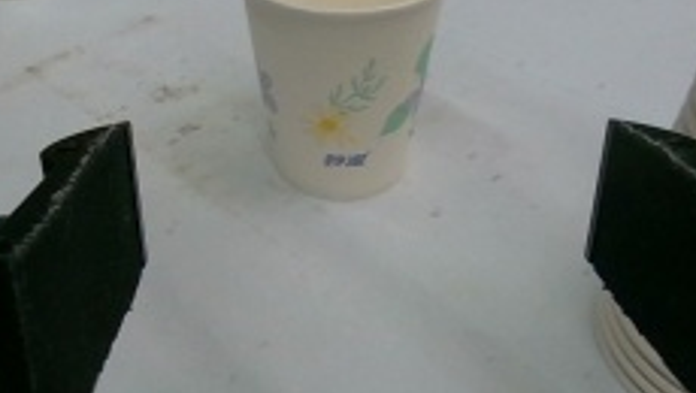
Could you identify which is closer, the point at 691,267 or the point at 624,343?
the point at 691,267

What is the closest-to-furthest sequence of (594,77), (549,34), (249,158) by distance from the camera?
1. (249,158)
2. (594,77)
3. (549,34)

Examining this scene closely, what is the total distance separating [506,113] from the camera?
0.288 metres

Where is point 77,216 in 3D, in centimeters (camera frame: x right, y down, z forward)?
(-3.6, 0.3, 8.5)

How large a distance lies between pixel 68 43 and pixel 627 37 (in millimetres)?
285

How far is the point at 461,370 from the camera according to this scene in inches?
7.53

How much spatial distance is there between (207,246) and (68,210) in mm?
144

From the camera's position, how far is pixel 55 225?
0.079 m

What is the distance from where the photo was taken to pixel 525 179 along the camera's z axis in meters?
0.255

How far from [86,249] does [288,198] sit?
15.8cm

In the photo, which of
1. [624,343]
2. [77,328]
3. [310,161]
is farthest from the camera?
[310,161]

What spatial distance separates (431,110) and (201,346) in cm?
14.8

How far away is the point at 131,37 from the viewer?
1.093ft

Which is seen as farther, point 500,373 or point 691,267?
point 500,373

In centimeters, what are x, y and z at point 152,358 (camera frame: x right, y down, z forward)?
(-5.8, 4.8, 19.1)

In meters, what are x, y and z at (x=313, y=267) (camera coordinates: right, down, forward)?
(-0.012, 0.024, 0.219)

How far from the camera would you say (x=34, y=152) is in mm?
261

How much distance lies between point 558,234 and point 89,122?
7.69 inches

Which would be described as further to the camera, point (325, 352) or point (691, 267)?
point (325, 352)

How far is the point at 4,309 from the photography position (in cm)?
7.0

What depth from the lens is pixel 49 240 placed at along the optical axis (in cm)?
7.7

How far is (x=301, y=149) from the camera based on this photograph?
0.754ft

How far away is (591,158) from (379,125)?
97 mm
